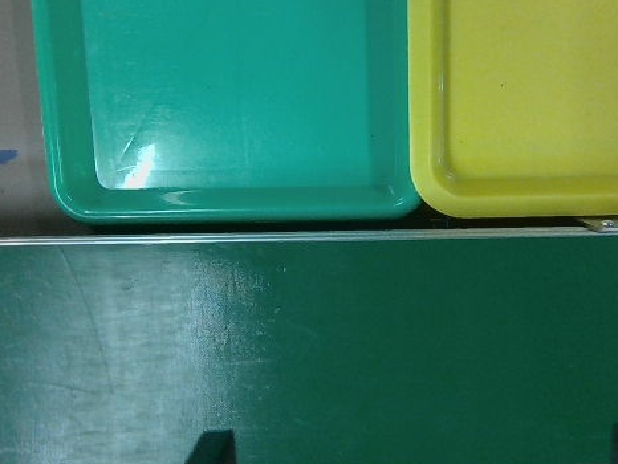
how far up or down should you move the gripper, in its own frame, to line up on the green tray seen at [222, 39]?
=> Up 15.0 centimeters.
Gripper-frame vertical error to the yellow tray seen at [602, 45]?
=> Up 14.5 centimeters.
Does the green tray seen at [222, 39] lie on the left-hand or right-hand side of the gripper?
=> left
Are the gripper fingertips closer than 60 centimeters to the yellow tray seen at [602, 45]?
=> Yep.
